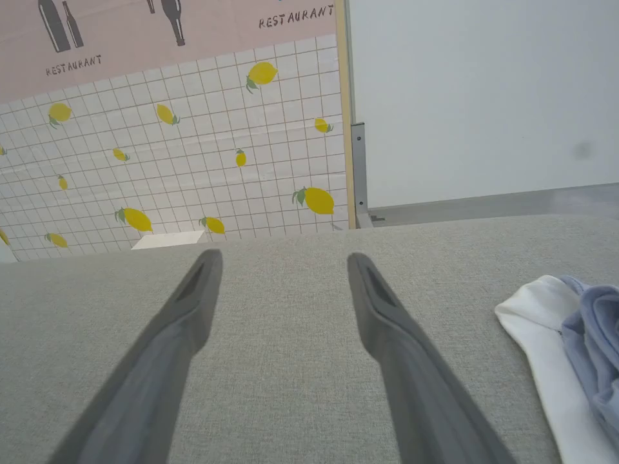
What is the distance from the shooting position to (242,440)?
0.643 ft

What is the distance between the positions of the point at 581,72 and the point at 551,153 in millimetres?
231

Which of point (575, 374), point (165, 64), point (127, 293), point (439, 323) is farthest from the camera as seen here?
point (165, 64)

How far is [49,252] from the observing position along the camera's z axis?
107.0 cm

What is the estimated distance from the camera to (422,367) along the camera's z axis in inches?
2.86

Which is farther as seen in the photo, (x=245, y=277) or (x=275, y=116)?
(x=275, y=116)

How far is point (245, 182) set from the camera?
920 millimetres

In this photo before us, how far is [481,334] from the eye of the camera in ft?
0.833

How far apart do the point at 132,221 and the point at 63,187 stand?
244 millimetres

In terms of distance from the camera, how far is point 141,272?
1.274 feet

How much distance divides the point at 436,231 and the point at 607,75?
0.953m

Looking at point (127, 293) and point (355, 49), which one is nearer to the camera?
point (127, 293)

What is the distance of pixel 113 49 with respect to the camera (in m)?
0.752

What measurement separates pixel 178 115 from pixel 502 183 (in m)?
1.022

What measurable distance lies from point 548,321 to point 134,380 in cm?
28.1

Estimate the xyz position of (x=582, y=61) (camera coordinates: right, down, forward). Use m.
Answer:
(0.746, -0.468, 0.918)

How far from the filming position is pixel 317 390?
221mm

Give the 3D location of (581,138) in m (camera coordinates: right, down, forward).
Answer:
(0.813, -0.279, 1.017)

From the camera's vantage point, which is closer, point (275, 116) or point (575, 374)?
point (575, 374)

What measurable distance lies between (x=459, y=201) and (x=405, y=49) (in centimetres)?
51.5

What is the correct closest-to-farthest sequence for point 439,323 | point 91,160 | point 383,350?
1. point 383,350
2. point 439,323
3. point 91,160

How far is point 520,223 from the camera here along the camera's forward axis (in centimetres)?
40.8

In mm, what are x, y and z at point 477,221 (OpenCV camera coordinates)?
(213, -13, 431)
